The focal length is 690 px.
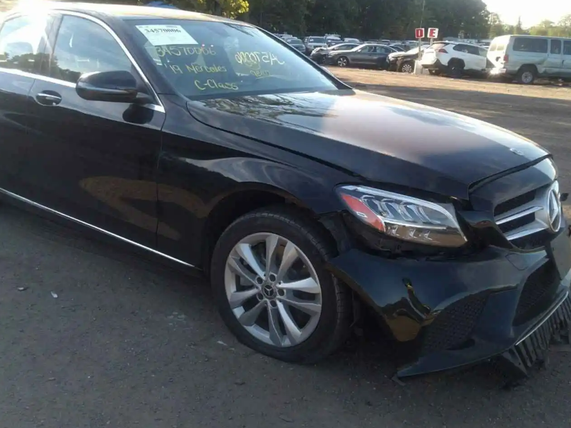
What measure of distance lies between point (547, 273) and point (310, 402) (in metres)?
1.20

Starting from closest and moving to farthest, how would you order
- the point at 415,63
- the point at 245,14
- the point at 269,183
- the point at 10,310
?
the point at 269,183
the point at 10,310
the point at 245,14
the point at 415,63

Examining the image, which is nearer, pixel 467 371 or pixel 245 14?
pixel 467 371

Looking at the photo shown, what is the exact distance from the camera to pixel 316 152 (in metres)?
3.07

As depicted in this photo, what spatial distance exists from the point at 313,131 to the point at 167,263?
1.08 meters

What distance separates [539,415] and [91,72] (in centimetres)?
286

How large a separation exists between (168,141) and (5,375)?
1.34 m

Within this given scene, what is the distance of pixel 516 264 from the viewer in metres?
2.95

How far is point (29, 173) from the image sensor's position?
14.3 ft

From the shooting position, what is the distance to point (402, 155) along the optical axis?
9.91 feet

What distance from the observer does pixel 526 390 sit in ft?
10.1

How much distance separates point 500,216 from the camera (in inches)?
118

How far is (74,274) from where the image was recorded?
4.14 meters

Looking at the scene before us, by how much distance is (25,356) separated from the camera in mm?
3214

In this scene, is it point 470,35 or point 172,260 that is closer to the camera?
point 470,35

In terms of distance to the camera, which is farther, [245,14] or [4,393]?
[245,14]

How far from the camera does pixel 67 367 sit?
10.3 feet

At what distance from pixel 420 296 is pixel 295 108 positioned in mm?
1336

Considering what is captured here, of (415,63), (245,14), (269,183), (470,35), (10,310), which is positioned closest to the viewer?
(470,35)

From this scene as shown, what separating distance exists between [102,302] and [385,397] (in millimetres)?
1656

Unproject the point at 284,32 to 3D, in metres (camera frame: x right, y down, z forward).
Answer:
(-0.11, -16.49, 62.43)

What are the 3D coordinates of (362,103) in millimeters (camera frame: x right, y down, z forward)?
(447, -642, 3993)

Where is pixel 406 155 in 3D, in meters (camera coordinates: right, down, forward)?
(0.53, -0.26, 3.02)
